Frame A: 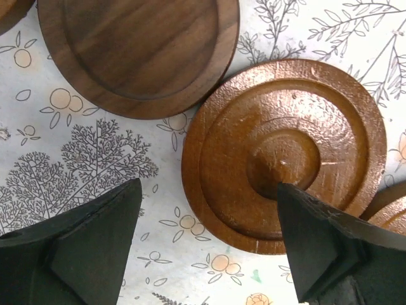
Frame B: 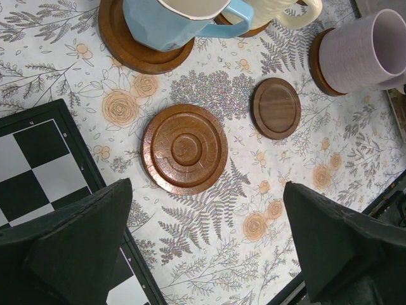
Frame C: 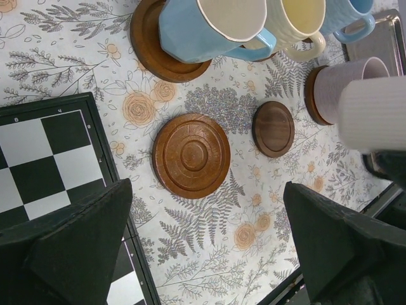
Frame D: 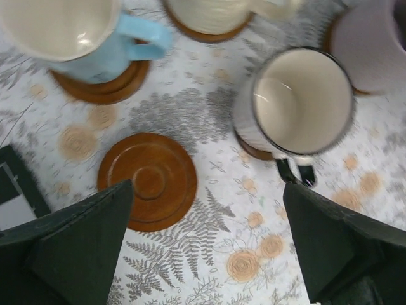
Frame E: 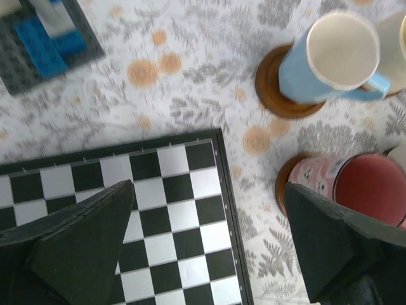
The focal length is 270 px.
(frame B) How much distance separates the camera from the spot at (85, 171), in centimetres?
27

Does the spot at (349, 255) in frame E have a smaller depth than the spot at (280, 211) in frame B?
Yes.

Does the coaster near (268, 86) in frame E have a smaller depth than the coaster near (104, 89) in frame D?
No.

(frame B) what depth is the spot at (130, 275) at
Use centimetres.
29

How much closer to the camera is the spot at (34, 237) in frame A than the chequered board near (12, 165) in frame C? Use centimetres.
17

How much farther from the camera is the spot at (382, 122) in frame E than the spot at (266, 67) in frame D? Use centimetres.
19

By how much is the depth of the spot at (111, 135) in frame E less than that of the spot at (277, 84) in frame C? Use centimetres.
8

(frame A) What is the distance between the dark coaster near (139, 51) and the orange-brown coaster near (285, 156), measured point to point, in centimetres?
9

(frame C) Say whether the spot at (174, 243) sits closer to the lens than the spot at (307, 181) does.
Yes.

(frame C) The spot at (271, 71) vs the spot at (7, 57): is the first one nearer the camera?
No.

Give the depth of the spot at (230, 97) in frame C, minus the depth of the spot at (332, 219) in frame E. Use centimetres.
30

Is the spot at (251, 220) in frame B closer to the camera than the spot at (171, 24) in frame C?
No.

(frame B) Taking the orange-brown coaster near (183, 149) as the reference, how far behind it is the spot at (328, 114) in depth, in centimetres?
11

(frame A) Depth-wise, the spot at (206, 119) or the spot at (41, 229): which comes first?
spot at (41, 229)

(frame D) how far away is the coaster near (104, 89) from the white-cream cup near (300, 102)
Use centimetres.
21

